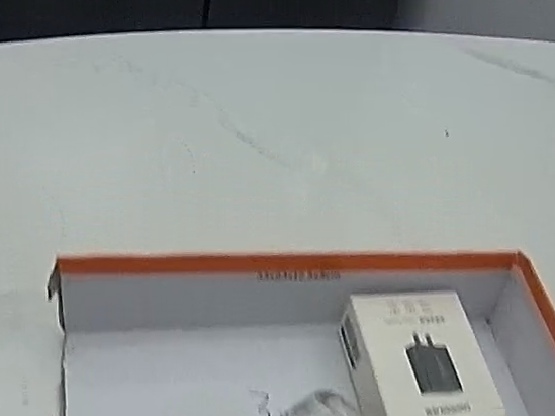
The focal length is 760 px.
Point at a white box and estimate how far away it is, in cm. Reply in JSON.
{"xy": [417, 366], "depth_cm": 34.0}
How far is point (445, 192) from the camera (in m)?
0.480
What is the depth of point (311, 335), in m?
0.376
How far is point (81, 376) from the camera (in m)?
0.340
